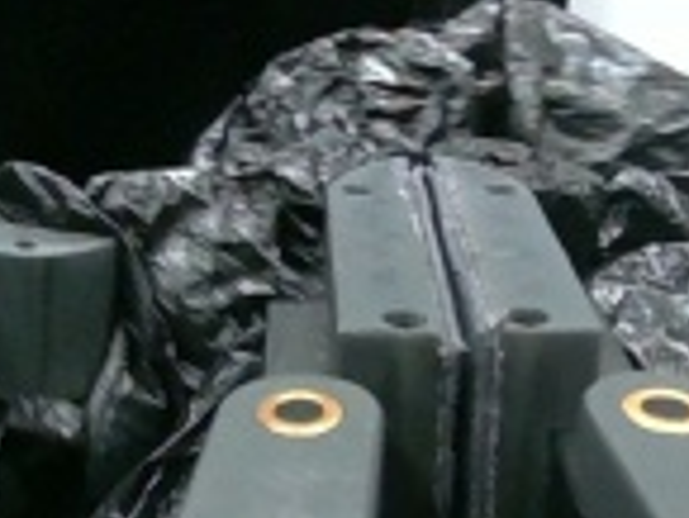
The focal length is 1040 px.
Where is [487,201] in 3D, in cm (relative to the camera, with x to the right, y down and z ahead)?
(1.6, -0.7, 11.7)

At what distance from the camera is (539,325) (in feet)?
0.272

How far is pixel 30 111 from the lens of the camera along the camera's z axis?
1.446 m

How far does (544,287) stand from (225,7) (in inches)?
61.35

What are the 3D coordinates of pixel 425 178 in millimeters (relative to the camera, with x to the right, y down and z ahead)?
(10, -11, 133)

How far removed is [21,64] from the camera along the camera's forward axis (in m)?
1.421

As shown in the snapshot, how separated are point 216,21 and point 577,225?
148.3 centimetres

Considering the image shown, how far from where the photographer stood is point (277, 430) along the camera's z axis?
71 millimetres

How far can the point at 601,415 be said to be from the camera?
0.072m

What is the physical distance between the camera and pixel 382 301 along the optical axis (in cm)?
8.6

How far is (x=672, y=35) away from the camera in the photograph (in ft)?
5.540

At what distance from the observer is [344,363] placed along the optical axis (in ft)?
0.268

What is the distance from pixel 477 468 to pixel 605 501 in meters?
0.017

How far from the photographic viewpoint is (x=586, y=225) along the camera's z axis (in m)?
0.166

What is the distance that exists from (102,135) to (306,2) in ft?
1.319

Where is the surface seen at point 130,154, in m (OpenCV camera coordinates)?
(-0.325, -0.161, 1.559)
